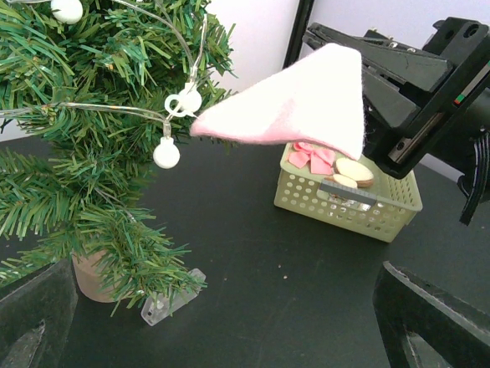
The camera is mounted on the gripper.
<question>If you crop this photo from the top edge downward, is the bulb at (167,152) the last of the two to be cut away, compared with the ornament at (67,8)? Answer in JSON.</question>
<answer>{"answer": "yes"}</answer>
<question>If a sideways scanning beam hits the ornament at (67,8) after the bulb at (167,152), is it travelling toward the left or right? Answer in JSON.</question>
<answer>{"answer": "left"}</answer>
<question>If the ornament at (67,8) got shoved toward the bulb at (167,152), would it move to the right from the camera's view? Answer in JSON.</question>
<answer>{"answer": "yes"}</answer>
